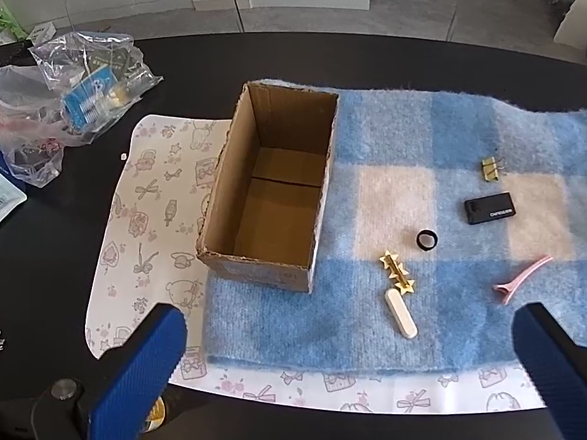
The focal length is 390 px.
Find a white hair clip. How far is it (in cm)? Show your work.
Location: (402, 313)
Edge pixels: (389, 288), (412, 339)
Size in the image = √((412 − 389)² + (339 − 288)²) = 56 px
Physical size ≈ 6.2 cm
Depth = focal length × physical size ÷ size in the image = 390 × 6.2 ÷ 56 = 43.2 cm
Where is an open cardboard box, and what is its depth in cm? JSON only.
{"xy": [273, 186], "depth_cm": 47.4}
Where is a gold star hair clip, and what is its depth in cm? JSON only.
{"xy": [397, 270], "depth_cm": 43.0}
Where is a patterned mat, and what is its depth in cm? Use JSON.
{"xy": [153, 204], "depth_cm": 49.6}
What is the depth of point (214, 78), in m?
0.587
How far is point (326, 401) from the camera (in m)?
0.396
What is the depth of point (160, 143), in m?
0.537
